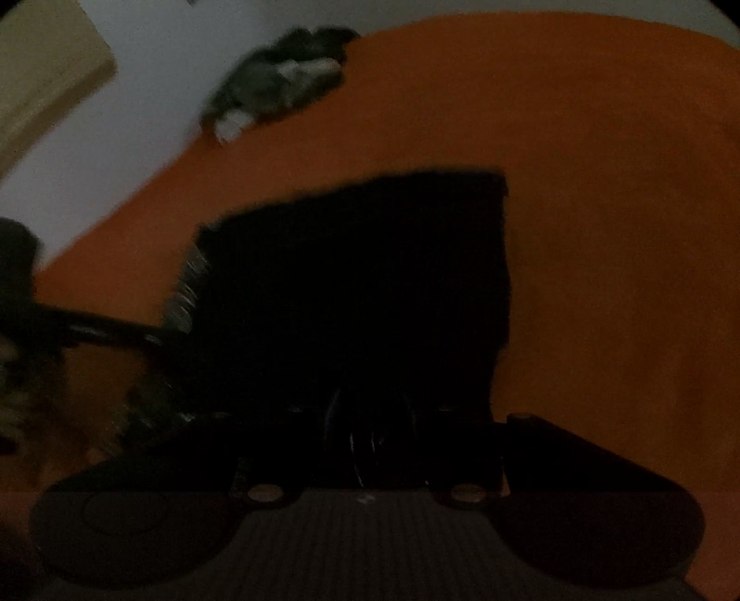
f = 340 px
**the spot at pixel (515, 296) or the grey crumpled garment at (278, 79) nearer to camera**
spot at pixel (515, 296)

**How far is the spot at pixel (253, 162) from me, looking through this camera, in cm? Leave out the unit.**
51

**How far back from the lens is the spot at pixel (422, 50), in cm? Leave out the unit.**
60

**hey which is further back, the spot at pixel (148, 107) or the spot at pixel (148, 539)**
spot at pixel (148, 107)

